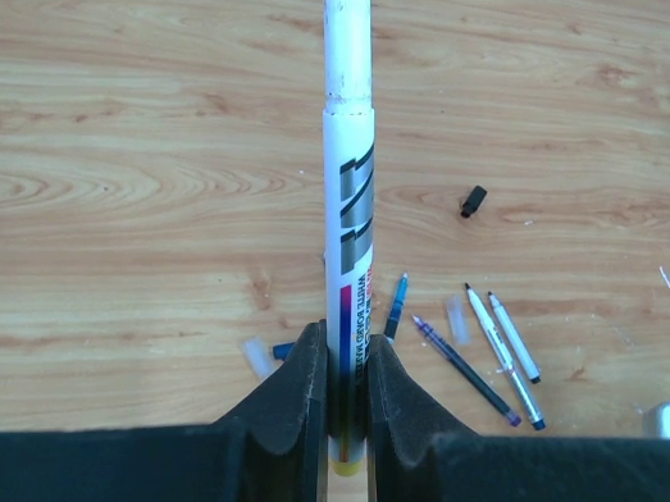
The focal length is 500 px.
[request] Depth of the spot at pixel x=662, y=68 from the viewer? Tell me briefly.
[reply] The spot at pixel x=662, y=68 sits 24.2 inches from the camera.
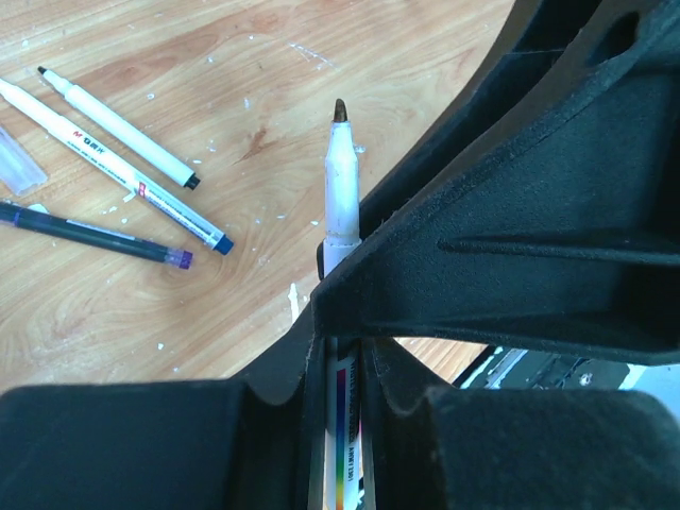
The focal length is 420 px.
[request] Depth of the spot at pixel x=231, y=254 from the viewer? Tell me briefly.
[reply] The spot at pixel x=231, y=254 sits 9.1 inches from the camera.
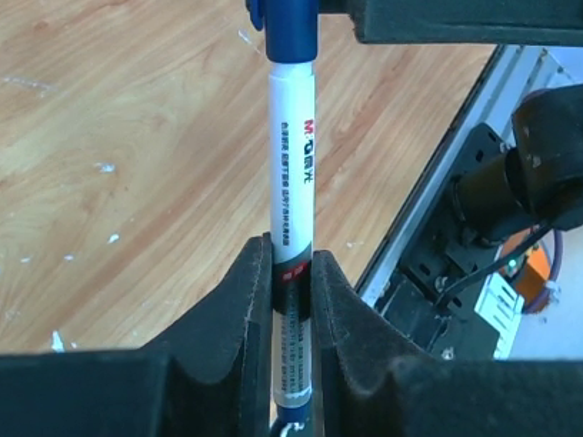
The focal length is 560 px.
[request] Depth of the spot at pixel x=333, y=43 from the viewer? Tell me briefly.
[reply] The spot at pixel x=333, y=43 sits 18.3 inches from the camera.
